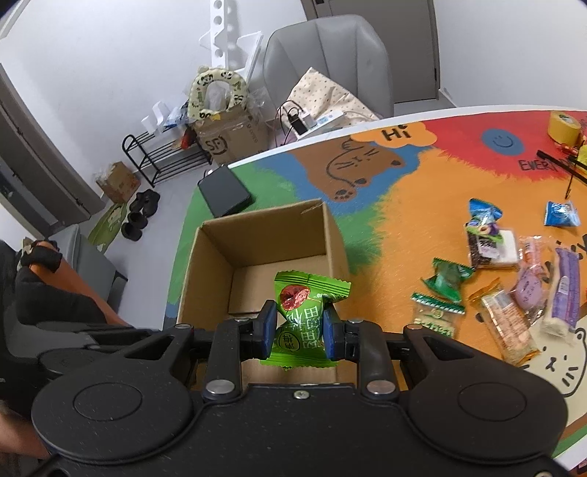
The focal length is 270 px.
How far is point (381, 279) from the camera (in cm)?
32.7
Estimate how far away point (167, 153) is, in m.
2.046
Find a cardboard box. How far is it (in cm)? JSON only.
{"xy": [119, 182], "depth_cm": 204.6}
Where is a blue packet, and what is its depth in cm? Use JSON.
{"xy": [481, 224], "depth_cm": 27.0}
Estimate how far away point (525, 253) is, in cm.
26.4
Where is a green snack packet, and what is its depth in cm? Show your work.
Position in the image: (302, 294)
Opposite edges: (298, 366), (314, 274)
Apparent span = √((314 − 298)² + (366 − 274)²) = 93 px
Physical span ≈ 5.0 cm
Depth = focal length × physical span ÷ apparent span = 270 × 5.0 ÷ 93 = 14.5 cm
